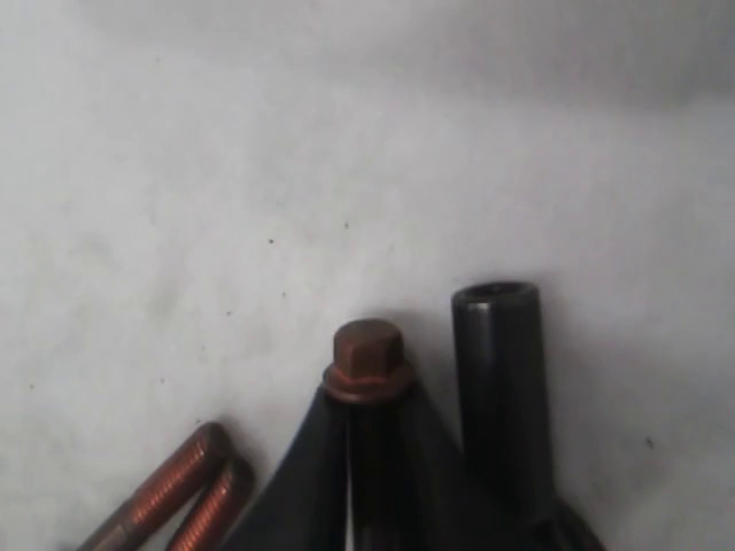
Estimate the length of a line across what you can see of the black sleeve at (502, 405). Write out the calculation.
Physical span ≈ 1.6 cm
Endpoints: (461, 409), (548, 401)
Span in pixels = √((548 - 461)² + (409 - 401)²) = 87 px
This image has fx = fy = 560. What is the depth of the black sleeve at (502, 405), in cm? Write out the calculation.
Depth = focal length × physical span / span in pixels = 560 × 1.6 / 87 = 10.3 cm
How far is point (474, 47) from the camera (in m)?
0.111
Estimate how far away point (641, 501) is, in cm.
11.3
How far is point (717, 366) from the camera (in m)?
0.108
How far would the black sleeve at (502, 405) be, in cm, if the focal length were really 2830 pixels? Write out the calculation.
Depth = focal length × physical span / span in pixels = 2830 × 1.6 / 87 = 52.0 cm
